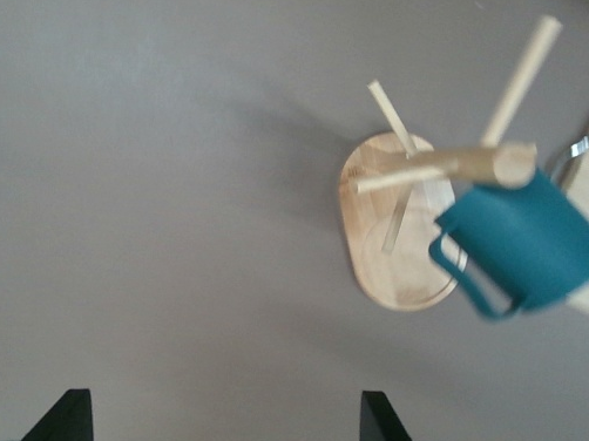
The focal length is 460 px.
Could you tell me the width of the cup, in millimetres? 90 mm
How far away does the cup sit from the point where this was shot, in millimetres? 305 mm
